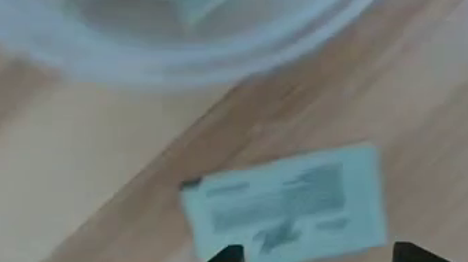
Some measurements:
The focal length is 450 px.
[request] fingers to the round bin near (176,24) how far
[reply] 3.1in
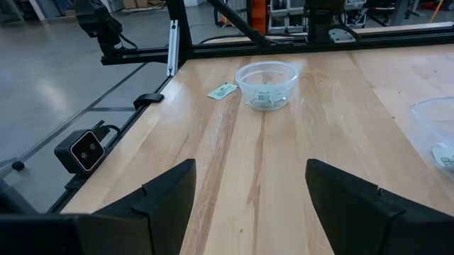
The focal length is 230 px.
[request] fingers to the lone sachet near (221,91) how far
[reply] 14.4in
